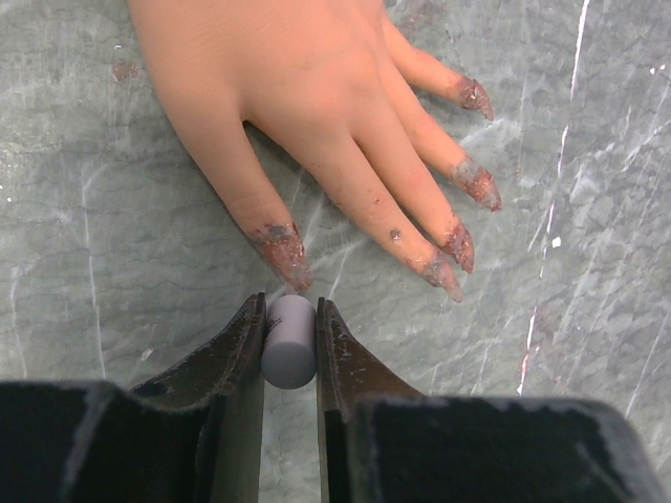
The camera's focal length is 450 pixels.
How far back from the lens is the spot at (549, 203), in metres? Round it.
~0.25 m
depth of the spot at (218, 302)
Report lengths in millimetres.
~166 mm
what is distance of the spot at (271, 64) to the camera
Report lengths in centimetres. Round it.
~13 cm
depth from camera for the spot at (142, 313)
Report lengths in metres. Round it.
~0.15 m
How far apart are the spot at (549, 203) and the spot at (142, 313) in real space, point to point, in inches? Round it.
~8 in
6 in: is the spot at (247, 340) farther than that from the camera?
no
